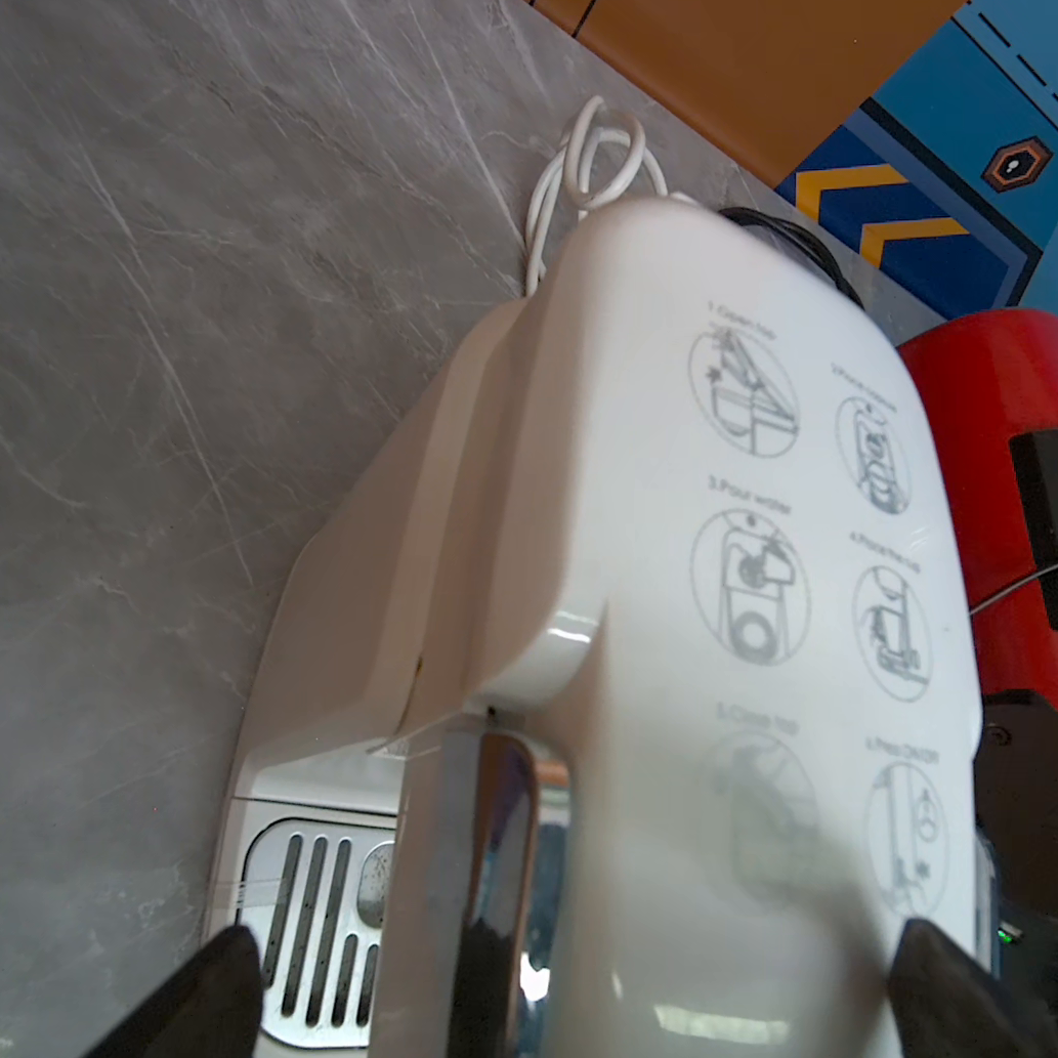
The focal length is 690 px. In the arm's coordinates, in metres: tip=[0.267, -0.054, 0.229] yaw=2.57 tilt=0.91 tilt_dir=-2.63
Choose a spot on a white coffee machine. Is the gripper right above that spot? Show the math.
White coffee machine: pixel (598, 808)
Spot straight below the gripper: (581, 959)
Gap right in the picture: about -0.006 m (measured parallel to the ground, though from here the point appears right of the landing spot)
Gap up in the picture: about 0.019 m
Picture right, in the arm's axes = (cos(yaw), sin(yaw)) = (cos(2.57), sin(2.57)) = (-0.841, 0.541)
Picture up, in the arm's axes = (-sin(yaw), cos(yaw)) = (-0.541, -0.841)
Move = gap right * picture right + gap up * picture up = -0.006 * (-0.841, 0.541) + 0.019 * (-0.541, -0.841) = (-0.005, -0.019) m
Target = tip + move = (0.267, -0.054) + (-0.005, -0.019) = (0.262, -0.073) m
Length of the move = sqrt((-0.005)^2 + (-0.019)^2) = 0.01965 m
Lined up (within 0.02 m)? 0.01965 < 0.02, so yes
